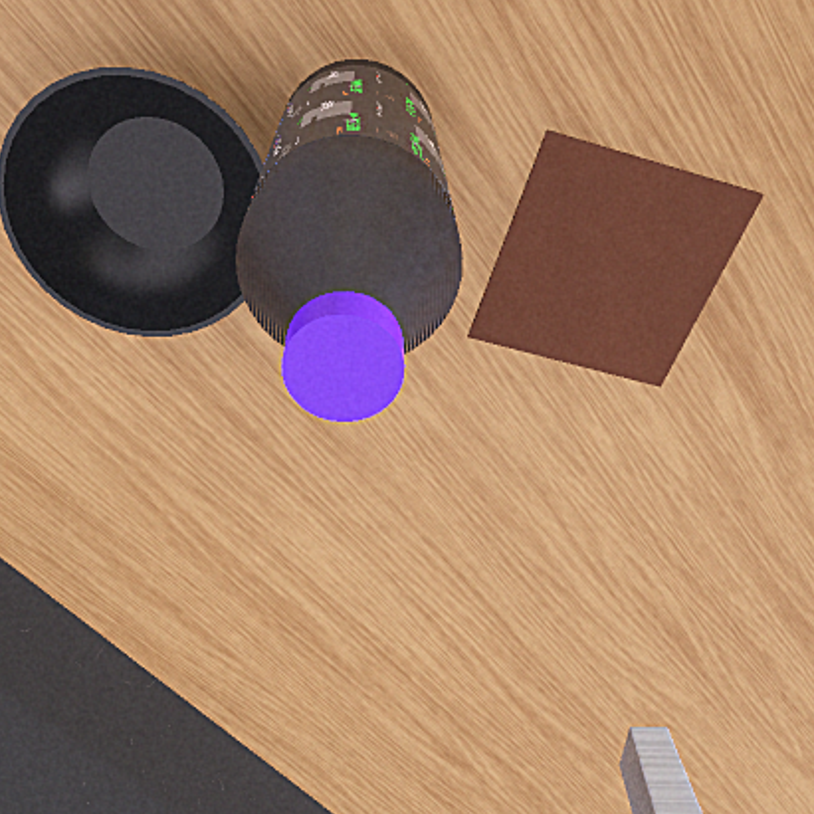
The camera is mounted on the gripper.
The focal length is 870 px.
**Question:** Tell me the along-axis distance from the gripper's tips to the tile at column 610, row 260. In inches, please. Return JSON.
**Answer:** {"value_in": 12.3}

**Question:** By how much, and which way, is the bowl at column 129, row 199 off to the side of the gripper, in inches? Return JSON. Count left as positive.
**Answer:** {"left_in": 3.9}

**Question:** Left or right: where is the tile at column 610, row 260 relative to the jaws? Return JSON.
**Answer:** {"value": "right"}

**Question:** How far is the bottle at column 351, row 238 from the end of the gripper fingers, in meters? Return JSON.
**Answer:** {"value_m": 0.141}

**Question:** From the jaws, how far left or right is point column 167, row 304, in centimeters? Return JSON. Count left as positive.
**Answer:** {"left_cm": 8.4}

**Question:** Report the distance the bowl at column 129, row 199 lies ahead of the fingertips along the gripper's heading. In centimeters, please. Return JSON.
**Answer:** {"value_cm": 31.0}

